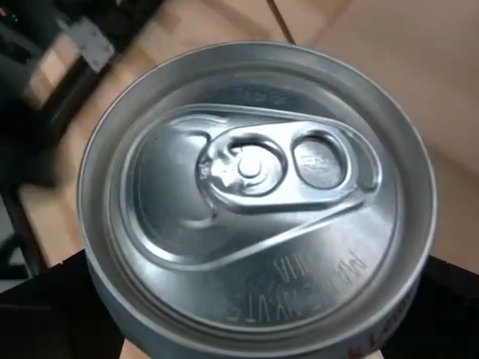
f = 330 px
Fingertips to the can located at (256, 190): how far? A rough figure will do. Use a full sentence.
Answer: From the end effector fingertips to the can located at (256, 190) it is 2 inches.
